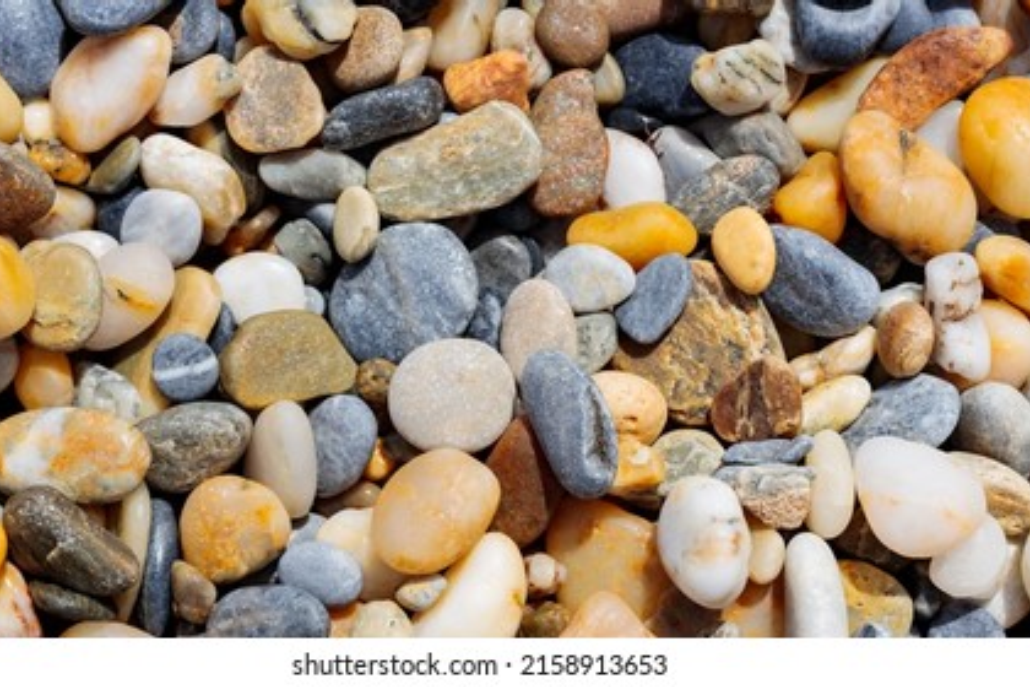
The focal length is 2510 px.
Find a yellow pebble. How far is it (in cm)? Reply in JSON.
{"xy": [1018, 145], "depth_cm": 61.2}
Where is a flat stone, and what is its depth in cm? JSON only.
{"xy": [457, 165], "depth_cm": 61.1}
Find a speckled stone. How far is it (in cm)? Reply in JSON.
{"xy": [405, 293], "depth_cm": 60.5}
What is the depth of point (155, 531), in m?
0.580
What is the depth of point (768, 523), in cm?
57.9
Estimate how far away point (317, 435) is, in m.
0.592
